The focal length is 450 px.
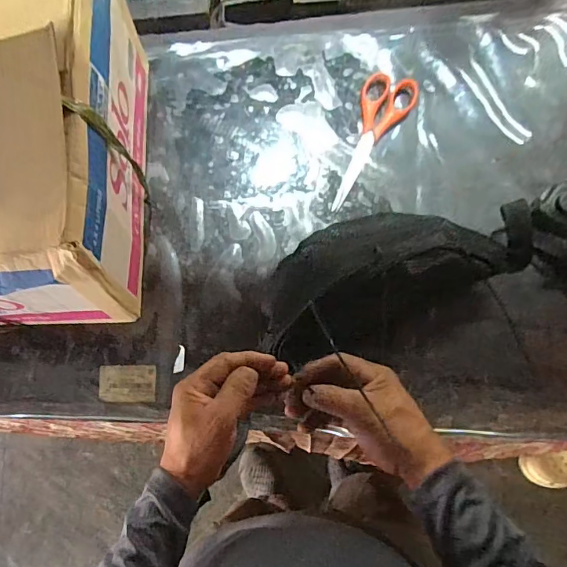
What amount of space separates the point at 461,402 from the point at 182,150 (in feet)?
1.558

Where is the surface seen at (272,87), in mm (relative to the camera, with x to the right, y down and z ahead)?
(-26, -249, 678)

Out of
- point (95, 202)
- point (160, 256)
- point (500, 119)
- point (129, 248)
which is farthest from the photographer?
point (500, 119)

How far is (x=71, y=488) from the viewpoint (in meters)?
1.267

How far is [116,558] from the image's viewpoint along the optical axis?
0.330m

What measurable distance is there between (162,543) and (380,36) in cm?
68.2

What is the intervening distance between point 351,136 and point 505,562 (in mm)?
502

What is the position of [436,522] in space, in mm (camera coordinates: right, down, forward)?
(131, 211, 396)

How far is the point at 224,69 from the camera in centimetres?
68.7

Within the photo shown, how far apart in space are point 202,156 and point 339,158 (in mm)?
177

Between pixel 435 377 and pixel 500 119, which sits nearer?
pixel 435 377

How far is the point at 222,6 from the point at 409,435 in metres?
0.628

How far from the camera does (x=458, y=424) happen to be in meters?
0.561

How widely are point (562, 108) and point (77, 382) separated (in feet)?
2.257

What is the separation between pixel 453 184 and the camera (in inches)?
25.30

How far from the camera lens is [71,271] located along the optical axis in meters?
0.402

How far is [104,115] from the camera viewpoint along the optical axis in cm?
47.1

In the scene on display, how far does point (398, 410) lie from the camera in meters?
0.424

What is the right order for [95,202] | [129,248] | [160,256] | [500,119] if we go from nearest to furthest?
[95,202], [129,248], [160,256], [500,119]

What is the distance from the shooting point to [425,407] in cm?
56.1

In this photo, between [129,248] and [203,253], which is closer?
[129,248]

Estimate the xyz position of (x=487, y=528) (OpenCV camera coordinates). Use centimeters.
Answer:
(15.9, 19.7, 36.6)
